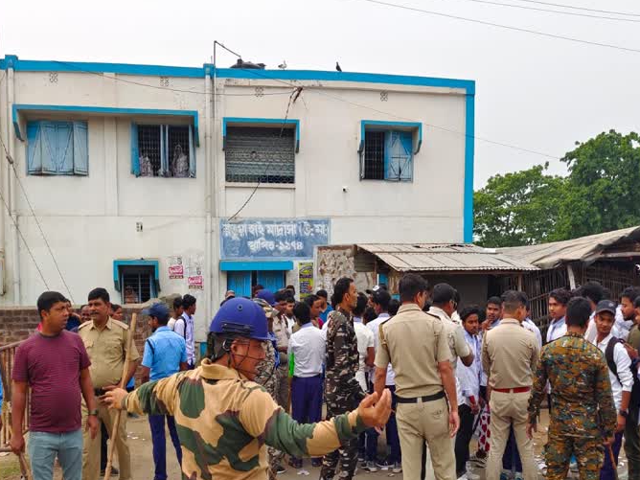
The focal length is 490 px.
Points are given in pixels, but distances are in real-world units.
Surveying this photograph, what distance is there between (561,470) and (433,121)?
10.4 m

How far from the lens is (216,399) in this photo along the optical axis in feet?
6.90

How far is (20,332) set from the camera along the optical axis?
8.11m

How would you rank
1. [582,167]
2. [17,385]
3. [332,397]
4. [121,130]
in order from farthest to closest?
[582,167] > [121,130] > [332,397] > [17,385]

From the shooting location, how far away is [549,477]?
3.95 metres

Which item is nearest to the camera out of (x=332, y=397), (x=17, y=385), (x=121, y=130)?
(x=17, y=385)

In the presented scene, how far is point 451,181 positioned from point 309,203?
151 inches

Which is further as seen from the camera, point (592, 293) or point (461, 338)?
point (592, 293)

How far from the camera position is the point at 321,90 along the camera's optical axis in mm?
12585

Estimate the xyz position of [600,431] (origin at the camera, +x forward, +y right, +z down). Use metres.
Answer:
(3.81, 2.13, 1.46)

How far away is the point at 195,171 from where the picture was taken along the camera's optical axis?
12165 millimetres

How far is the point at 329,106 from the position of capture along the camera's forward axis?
12643mm

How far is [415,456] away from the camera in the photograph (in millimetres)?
3967

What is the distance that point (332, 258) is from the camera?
39.9 ft

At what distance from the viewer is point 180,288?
12052 millimetres

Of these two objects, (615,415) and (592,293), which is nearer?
(615,415)

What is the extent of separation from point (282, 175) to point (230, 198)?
145cm

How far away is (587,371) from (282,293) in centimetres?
441

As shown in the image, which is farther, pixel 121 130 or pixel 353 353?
pixel 121 130

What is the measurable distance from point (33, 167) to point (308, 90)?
6894 mm

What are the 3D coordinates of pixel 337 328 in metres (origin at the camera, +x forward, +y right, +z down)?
(4.79, 0.17, 0.85)

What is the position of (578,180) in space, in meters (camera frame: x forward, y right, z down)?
(23.07, 11.92, -2.75)

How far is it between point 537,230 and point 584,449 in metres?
25.7
